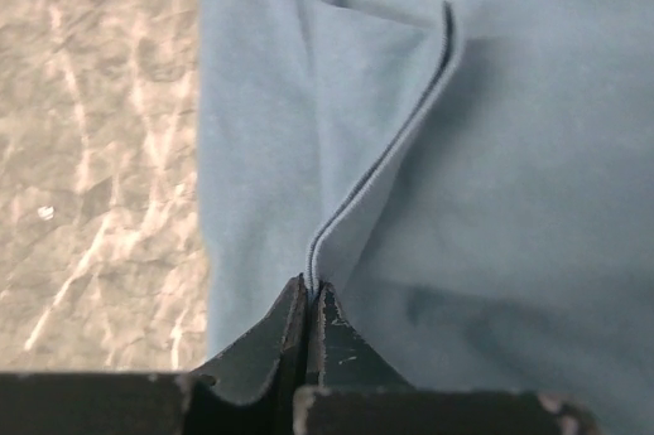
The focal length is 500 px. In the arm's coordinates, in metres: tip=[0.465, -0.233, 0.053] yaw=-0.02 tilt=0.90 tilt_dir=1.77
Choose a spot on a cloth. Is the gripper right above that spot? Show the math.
Cloth: pixel (471, 125)
Where the gripper would land: (333, 284)
Gap right in the image: about 0.045 m
Gap up in the image: about 0.052 m
Image right, in the arm's axes = (cos(yaw), sin(yaw)) = (cos(-0.02), sin(-0.02)) = (1.000, -0.020)
Image up, in the arm's axes = (-sin(yaw), cos(yaw)) = (0.020, 1.000)
Move = gap right * image right + gap up * image up = 0.045 * (1.000, -0.020) + 0.052 * (0.020, 1.000) = (0.046, 0.051) m
Goal = tip + move = (0.465, -0.233) + (0.046, 0.051) = (0.511, -0.182) m
Length of the move = sqrt(0.046^2 + 0.051^2) = 0.069 m
Lined up (within 0.02 m)? 0.069 >= 0.02, so no
